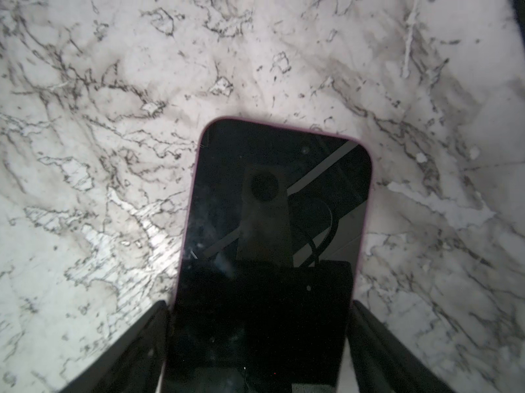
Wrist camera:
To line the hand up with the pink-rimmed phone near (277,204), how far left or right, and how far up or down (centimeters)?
0.9 to the right, 4.1 up
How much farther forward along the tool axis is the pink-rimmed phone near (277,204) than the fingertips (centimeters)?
1.8
